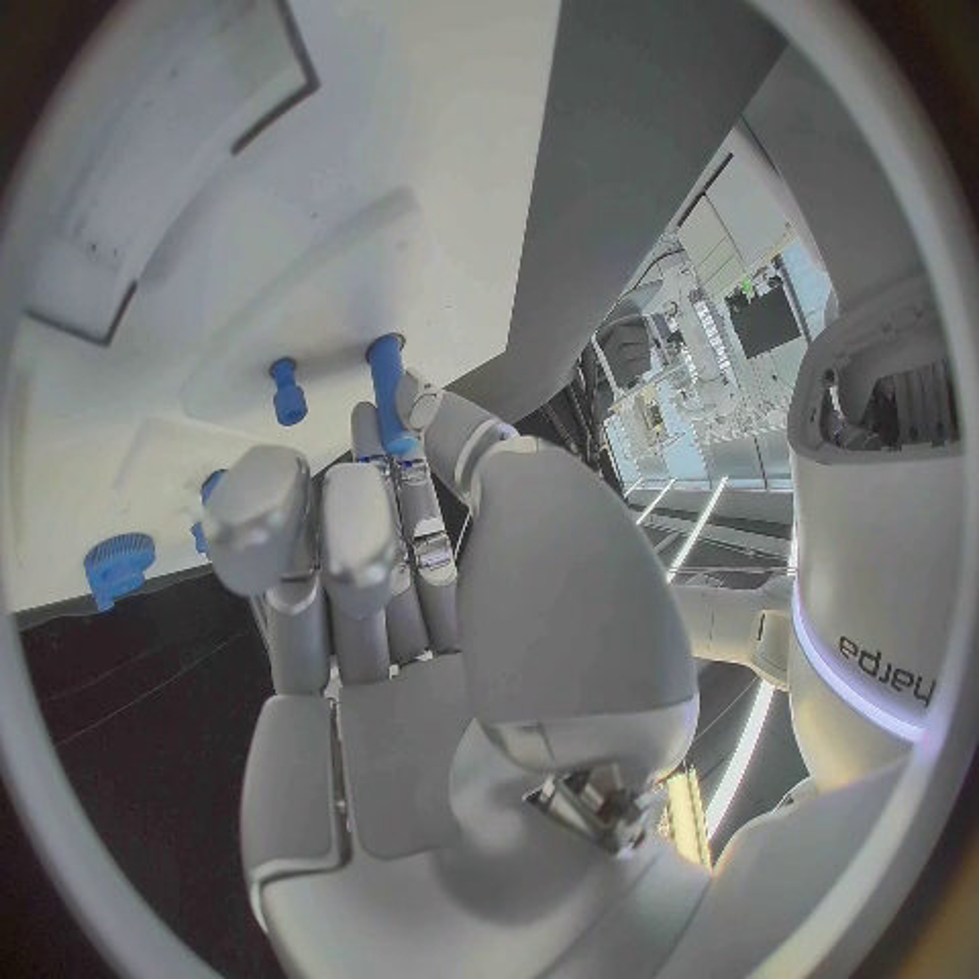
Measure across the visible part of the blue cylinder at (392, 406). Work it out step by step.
True size: about 4.8 cm
Edge pixels: (384, 337), (398, 453)
Size in the image = sqrt((398 - 384)^2 + (453 - 337)^2) = 117 px
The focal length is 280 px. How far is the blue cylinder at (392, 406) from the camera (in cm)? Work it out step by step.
Depth = focal length * true size / size in the image = 280 * 4.8 / 117 = 11.5 cm
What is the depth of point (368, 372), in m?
0.14
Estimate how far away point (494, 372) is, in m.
0.28
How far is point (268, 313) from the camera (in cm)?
7.1
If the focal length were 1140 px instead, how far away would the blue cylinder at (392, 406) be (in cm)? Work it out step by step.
Depth = focal length * true size / size in the image = 1140 * 4.8 / 117 = 46.8 cm
